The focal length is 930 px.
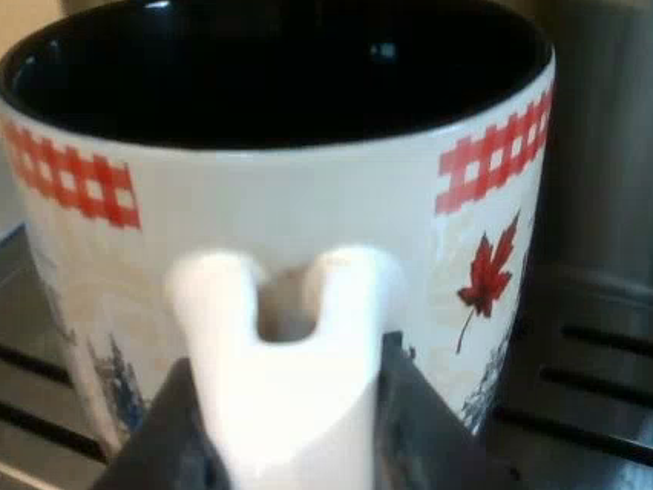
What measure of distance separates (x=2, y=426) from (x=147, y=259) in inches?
5.25

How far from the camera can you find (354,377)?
0.331 feet

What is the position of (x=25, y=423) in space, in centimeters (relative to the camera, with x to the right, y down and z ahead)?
(-7.5, 4.4, 23.0)

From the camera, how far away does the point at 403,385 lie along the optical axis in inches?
3.84

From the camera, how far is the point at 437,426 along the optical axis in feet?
0.292

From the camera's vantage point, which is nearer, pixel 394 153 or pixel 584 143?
pixel 394 153

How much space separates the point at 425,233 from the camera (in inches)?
4.74

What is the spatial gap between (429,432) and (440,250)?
4.0 centimetres

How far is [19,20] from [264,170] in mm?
551

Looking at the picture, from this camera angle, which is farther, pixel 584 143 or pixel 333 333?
pixel 584 143

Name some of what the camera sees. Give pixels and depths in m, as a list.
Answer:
- mug handle (288,382): 0.100 m
- drip tray (633,434): 0.210 m

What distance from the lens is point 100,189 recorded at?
0.114 meters

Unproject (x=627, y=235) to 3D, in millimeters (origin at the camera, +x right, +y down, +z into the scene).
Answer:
(75, -3, 238)

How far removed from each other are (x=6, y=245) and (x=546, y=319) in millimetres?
172

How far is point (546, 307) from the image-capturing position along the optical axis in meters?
0.244

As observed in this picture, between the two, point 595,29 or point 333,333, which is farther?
point 595,29

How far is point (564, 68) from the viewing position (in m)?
0.219

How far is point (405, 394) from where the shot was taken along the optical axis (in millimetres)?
96
